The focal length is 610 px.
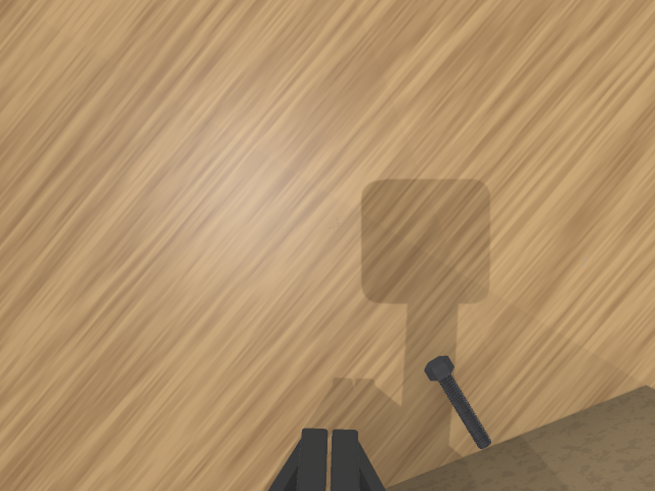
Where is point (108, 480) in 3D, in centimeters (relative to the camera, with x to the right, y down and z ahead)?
(-7.1, 7.7, 19.8)

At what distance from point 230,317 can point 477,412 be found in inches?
3.39

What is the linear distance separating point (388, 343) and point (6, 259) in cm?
12.6

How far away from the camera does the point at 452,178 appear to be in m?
0.194

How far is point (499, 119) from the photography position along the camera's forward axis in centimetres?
19.3

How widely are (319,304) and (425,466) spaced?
64 millimetres

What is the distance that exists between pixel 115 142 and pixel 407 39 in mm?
98

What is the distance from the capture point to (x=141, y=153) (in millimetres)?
193

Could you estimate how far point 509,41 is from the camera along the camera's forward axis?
0.192m

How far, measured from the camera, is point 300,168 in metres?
0.194

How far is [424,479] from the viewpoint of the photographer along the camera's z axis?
0.194 meters

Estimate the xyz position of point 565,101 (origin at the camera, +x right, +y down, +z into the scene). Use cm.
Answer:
(7.6, -4.6, 19.3)

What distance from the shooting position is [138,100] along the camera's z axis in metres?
0.192

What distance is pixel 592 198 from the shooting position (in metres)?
0.195

